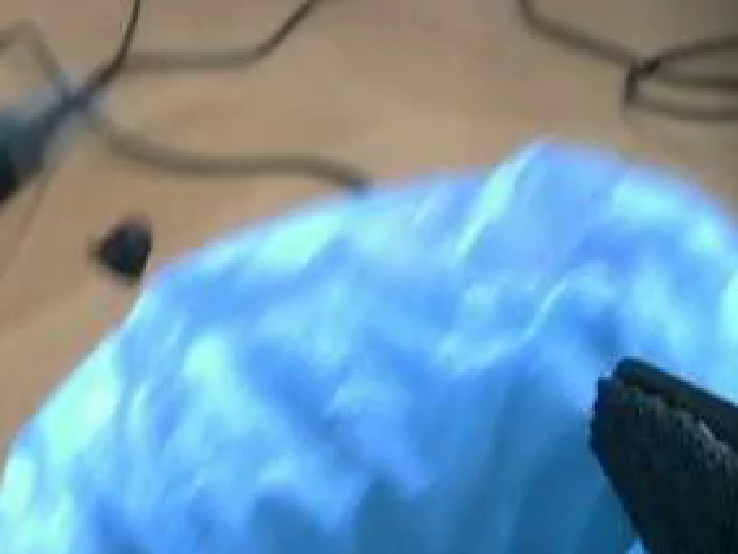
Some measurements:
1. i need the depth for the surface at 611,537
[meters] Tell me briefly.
Seen from the camera, the surface at 611,537 lies at a depth of 0.266 meters.
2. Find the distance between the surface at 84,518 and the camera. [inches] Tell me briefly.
From where the picture was taken, the surface at 84,518 is about 8.2 inches away.
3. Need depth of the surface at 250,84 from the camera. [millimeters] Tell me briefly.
The surface at 250,84 appears at a camera distance of 823 millimeters.
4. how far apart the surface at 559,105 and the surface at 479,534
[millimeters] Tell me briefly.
The surface at 559,105 and the surface at 479,534 sit about 600 millimeters from each other.
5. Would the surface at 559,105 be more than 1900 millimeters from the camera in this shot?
nope
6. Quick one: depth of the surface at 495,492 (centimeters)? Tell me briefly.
From the viewpoint of this photo, the surface at 495,492 is 26.6 centimeters away.
